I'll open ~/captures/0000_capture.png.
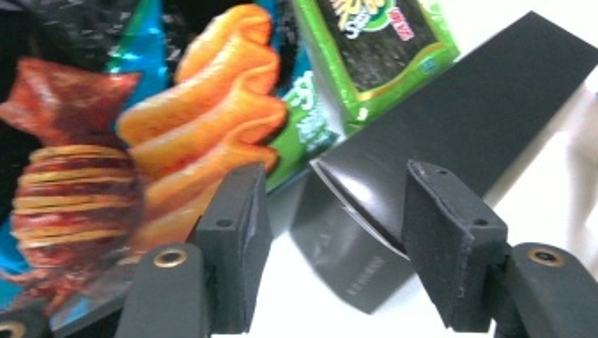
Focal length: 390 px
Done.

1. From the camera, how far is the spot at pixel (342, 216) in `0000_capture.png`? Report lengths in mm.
126 mm.
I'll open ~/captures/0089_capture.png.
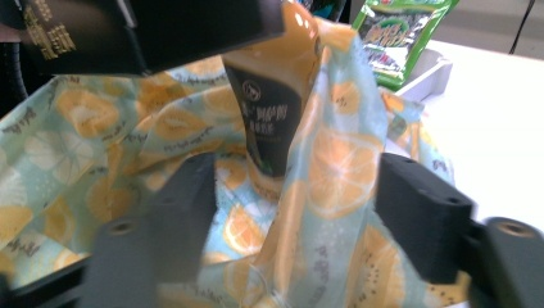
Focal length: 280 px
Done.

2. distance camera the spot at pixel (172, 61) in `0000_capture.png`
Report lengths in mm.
96 mm.
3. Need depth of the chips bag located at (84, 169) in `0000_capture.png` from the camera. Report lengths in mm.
91 mm.
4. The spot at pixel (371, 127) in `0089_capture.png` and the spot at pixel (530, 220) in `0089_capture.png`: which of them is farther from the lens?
The spot at pixel (530, 220) in `0089_capture.png`.
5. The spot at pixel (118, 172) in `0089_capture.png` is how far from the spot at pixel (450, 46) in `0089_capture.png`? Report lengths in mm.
516 mm.
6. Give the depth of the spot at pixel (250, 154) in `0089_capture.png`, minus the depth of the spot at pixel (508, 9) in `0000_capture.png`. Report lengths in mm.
-135 mm.
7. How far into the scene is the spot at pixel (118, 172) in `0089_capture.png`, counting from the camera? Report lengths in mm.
220 mm.
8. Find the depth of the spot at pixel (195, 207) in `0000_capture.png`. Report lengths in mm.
116 mm.
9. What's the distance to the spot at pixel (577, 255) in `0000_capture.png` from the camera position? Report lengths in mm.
197 mm.
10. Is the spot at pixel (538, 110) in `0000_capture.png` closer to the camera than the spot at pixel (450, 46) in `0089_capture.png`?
Yes.
